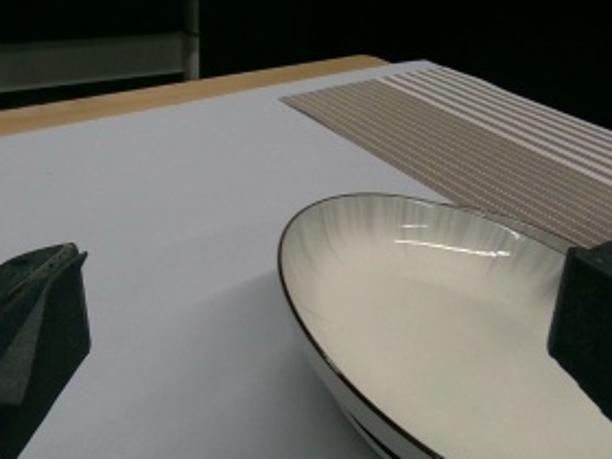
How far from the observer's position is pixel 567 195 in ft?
1.331

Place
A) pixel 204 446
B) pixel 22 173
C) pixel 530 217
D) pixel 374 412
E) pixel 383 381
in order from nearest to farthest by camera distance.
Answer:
pixel 374 412
pixel 204 446
pixel 383 381
pixel 22 173
pixel 530 217

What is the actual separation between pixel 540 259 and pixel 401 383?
4.96 inches

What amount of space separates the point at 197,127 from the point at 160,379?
26.7 cm

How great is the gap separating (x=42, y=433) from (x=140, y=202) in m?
0.172

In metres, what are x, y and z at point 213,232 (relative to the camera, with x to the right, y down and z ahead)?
(-0.060, 0.002, 0.301)

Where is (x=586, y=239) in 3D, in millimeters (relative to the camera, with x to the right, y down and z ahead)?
(201, 7, 355)

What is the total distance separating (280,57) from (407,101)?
50.86 inches

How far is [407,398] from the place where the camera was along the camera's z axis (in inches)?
8.16

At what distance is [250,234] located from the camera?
305mm

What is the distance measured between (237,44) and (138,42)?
13.92 inches

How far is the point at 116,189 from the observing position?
1.067ft

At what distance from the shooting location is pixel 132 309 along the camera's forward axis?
239 millimetres

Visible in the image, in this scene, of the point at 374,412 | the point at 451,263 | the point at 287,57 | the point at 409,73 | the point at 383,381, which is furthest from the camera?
the point at 287,57

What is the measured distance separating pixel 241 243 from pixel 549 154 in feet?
1.088

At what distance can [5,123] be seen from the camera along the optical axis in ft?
1.315

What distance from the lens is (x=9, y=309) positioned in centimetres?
6.6

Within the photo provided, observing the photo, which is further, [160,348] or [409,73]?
[409,73]

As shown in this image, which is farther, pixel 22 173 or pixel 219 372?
pixel 22 173

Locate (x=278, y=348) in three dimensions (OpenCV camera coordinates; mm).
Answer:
(-14, 59, 234)

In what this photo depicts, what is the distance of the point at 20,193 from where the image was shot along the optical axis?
30.6cm

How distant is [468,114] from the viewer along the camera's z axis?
1.720 feet

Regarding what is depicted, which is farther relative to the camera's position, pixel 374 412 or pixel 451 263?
pixel 451 263
